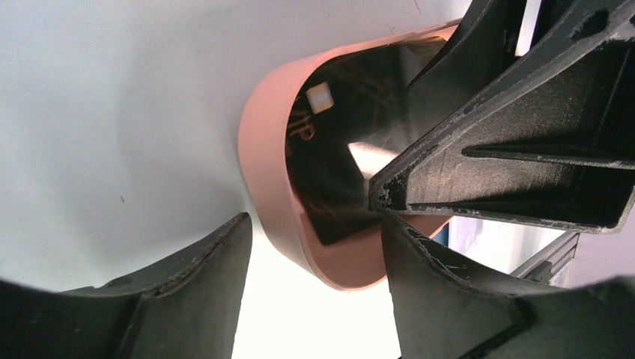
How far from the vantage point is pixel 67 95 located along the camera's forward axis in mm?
101

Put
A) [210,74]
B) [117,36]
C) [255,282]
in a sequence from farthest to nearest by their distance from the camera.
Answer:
[255,282] > [210,74] > [117,36]

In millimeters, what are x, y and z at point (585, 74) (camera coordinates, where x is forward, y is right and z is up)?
(97, 81, 33)

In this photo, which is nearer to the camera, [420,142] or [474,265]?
[474,265]

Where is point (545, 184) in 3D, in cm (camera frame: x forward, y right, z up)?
(11.4, 8.1, -0.1)

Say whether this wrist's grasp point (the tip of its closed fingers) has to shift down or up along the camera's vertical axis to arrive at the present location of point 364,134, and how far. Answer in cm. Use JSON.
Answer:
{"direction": "up", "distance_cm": 4.2}

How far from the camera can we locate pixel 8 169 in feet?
0.32

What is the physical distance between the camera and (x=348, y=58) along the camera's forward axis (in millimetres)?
156

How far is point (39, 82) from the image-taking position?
0.317ft

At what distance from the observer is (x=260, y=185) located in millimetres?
129

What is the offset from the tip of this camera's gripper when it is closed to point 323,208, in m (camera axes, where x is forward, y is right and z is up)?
(0.017, 0.004, 0.004)

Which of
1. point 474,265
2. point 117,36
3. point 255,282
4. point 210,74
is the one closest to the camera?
point 474,265

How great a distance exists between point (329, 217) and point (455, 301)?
103 mm

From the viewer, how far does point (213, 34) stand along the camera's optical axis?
12.6 cm

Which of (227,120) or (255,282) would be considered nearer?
(227,120)

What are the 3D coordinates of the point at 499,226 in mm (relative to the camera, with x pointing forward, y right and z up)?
(371, 210, -53)

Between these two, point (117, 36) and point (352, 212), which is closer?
point (117, 36)

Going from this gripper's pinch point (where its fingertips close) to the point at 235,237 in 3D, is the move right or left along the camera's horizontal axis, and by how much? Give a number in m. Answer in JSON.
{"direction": "left", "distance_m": 0.029}

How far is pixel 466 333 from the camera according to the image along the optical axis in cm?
6.4

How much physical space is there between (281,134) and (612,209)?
111 millimetres

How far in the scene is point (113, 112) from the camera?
0.11 metres

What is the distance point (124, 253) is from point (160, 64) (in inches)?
2.84

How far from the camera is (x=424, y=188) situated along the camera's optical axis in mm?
112

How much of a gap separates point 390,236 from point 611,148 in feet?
0.25

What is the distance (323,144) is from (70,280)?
0.374ft

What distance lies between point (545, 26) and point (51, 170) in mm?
196

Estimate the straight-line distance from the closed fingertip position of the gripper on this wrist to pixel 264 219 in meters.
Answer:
0.02
